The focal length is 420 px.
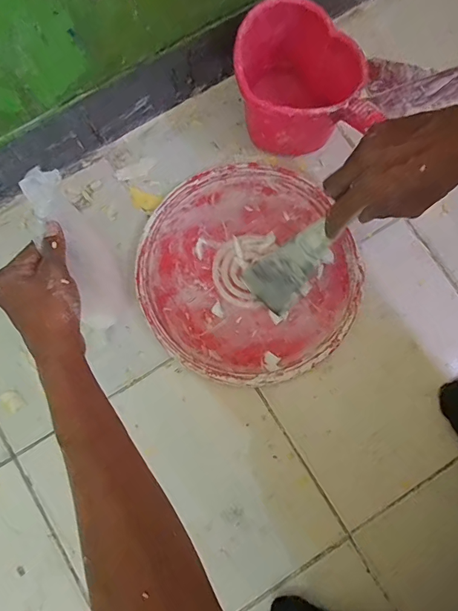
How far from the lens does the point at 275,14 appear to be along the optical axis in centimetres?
51.0

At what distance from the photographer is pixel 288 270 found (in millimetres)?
495

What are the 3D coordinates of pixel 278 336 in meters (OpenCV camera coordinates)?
(0.064, 0.041, 0.536)

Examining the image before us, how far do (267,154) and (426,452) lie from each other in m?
0.450

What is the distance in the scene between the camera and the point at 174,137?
60.0cm

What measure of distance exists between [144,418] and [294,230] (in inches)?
12.48

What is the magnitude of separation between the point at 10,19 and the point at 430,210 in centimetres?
52.5

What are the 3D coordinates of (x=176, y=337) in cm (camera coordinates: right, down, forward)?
(-6.6, 4.1, 53.8)

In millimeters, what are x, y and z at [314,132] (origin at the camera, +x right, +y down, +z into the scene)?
(105, -211, 507)

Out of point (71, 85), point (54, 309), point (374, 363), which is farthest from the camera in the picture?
point (374, 363)

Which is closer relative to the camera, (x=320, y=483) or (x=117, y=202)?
(x=320, y=483)

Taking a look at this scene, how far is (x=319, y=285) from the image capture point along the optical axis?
0.545 m

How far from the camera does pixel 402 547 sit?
1.610ft

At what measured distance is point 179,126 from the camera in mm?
602

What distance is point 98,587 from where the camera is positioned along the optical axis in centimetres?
26.4

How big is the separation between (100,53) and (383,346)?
1.574 feet

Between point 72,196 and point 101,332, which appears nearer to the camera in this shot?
point 101,332

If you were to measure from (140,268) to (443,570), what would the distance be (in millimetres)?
520

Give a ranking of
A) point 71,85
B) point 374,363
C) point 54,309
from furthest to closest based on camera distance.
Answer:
1. point 374,363
2. point 71,85
3. point 54,309

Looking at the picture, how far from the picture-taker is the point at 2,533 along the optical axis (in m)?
0.509

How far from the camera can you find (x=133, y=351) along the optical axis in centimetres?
54.4

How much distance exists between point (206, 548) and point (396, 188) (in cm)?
44.9
